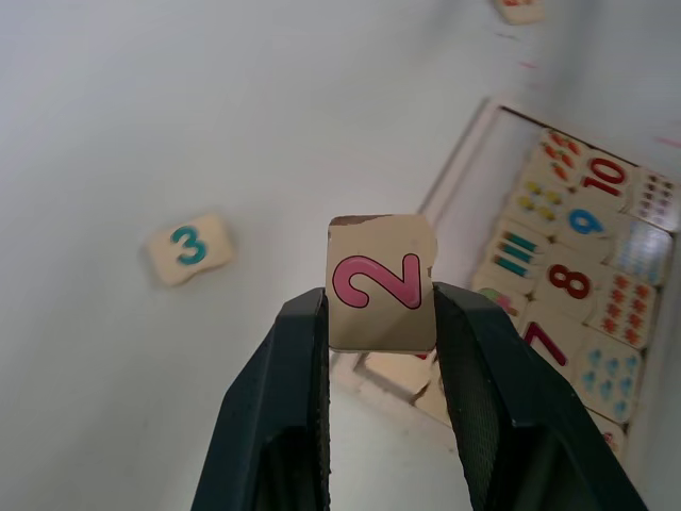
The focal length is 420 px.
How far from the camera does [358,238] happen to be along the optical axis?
0.102 metres

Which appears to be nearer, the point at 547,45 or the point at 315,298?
the point at 315,298

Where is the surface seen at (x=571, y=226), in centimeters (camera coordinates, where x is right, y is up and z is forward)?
(12.0, 1.5, 21.7)

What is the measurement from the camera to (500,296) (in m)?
0.198

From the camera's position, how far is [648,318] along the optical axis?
0.198 meters

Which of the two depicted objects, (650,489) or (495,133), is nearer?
(650,489)

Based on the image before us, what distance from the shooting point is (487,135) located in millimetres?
246

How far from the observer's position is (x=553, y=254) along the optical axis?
20.9cm

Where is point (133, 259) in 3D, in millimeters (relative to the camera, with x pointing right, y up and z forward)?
(-99, -2, 199)

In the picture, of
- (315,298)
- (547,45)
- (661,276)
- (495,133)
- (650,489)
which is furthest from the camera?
(547,45)

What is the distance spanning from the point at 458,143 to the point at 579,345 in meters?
0.125

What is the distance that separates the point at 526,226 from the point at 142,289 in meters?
0.191

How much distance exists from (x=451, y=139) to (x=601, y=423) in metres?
0.161

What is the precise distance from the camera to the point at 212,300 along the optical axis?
192 millimetres

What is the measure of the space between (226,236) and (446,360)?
0.460ft

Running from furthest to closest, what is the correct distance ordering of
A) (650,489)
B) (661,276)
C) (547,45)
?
(547,45), (661,276), (650,489)

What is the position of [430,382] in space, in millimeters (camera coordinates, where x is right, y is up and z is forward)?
(38, -54, 178)

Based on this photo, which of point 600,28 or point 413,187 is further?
point 600,28

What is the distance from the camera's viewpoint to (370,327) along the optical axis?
96 mm

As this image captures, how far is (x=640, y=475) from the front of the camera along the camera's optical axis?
0.172 m

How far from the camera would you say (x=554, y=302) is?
19.8cm

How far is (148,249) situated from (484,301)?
0.552 ft

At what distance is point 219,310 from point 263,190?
6.8 centimetres
